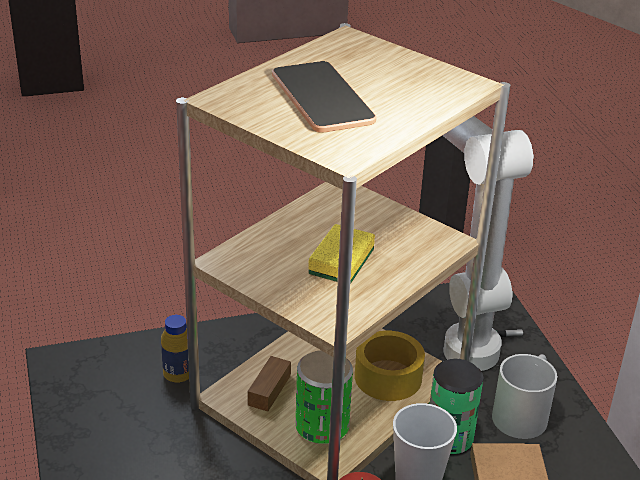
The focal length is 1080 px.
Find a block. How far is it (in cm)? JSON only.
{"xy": [269, 383], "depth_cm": 152.0}
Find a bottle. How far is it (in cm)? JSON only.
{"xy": [175, 349], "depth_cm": 154.5}
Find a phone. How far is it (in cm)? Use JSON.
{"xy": [323, 96], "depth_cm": 126.7}
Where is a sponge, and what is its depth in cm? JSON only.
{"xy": [329, 254], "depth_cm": 138.0}
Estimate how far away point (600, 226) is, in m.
3.219
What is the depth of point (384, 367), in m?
1.597
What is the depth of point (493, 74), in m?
4.036
